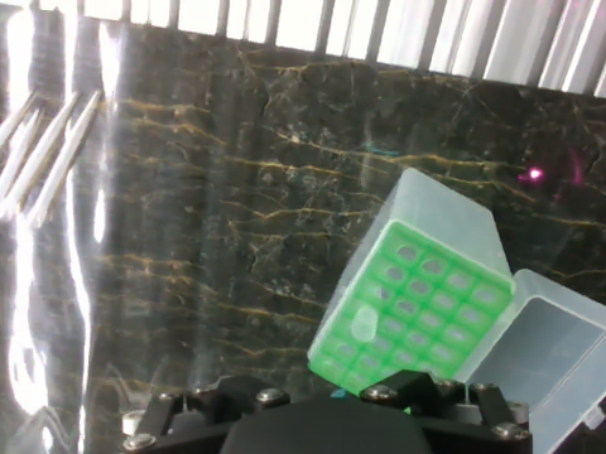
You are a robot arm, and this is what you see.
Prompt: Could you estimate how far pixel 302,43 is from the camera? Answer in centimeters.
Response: 43.8 centimetres

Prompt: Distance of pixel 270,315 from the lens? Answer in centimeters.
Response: 54.3 centimetres

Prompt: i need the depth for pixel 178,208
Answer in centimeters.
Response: 52.0 centimetres

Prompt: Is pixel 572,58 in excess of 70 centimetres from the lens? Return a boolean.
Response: False

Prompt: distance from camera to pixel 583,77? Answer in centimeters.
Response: 40.0 centimetres

